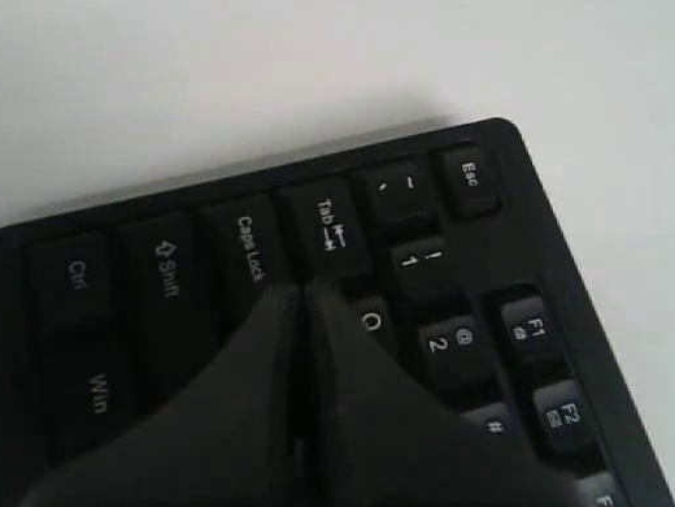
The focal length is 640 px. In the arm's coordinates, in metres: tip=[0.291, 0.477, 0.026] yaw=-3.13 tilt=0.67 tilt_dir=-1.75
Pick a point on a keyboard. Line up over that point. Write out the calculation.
Keyboard: at (203, 258)
Spot straight below the gripper: (274, 363)
Error right in the image ~ -0.018 m
Error up in the image ~ 0.022 m
Image right, in the arm's axes = (cos(yaw), sin(yaw)) = (cos(-3.13), sin(-3.13)) = (-1.000, -0.012)
Image up, in the arm's axes = (-sin(yaw), cos(yaw)) = (0.012, -1.000)
Move = error right * image right + error up * image up = -0.018 * (-1.000, -0.012) + 0.022 * (0.012, -1.000) = (0.018, -0.022) m
Goal = tip + move = (0.291, 0.477) + (0.018, -0.022) = (0.309, 0.455) m
Distance to move = sqrt(0.018**2 + (-0.022)**2) = 0.028 m
Already lined up (within 0.02 m)? 0.028 >= 0.02, so no
